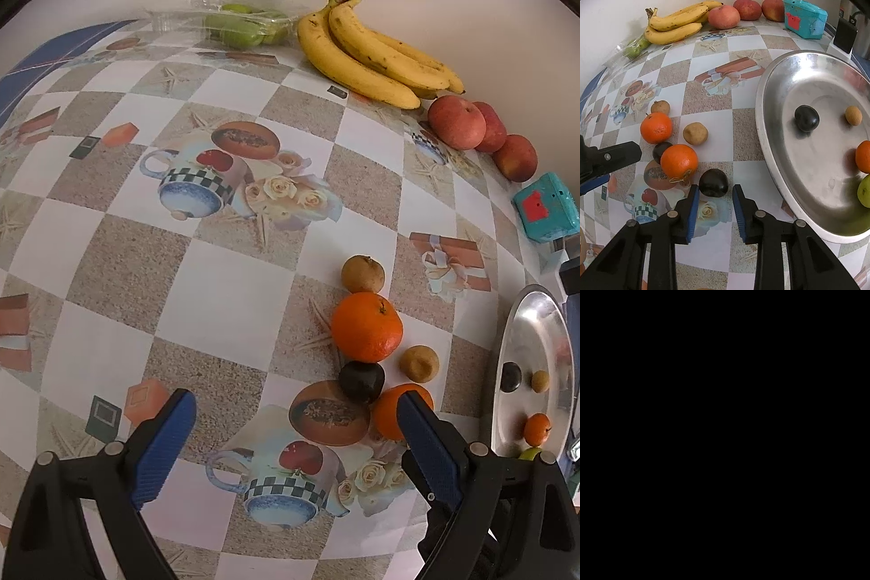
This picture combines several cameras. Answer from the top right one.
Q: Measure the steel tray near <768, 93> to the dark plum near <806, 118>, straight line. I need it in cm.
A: 4.6 centimetres
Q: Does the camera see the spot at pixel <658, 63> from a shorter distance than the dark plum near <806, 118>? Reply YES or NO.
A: NO
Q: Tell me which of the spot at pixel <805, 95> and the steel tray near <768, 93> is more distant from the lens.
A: the spot at pixel <805, 95>
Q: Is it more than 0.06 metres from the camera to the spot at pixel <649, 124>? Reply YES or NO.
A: YES
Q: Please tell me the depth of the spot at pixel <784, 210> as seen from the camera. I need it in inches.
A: 4.4 inches
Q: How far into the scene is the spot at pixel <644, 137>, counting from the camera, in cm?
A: 13.9 centimetres
